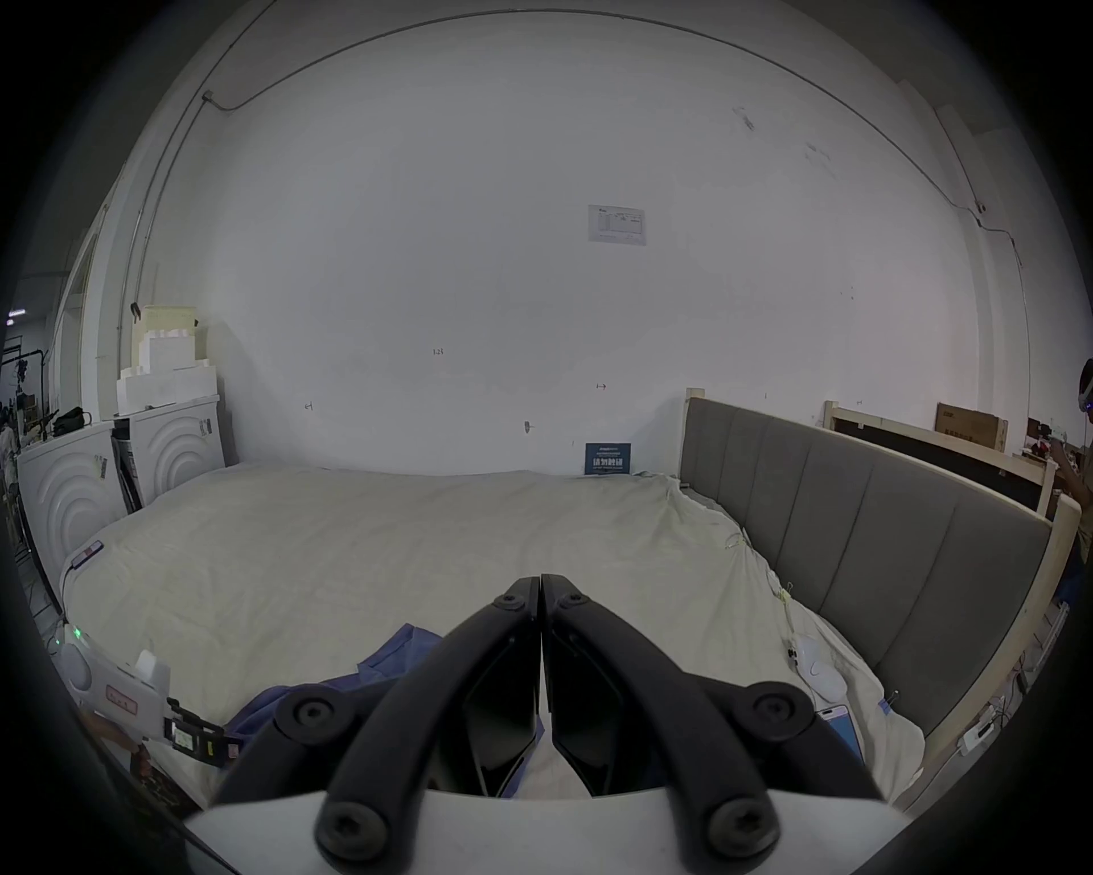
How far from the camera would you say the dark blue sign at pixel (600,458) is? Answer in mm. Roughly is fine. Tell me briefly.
1241 mm or so.

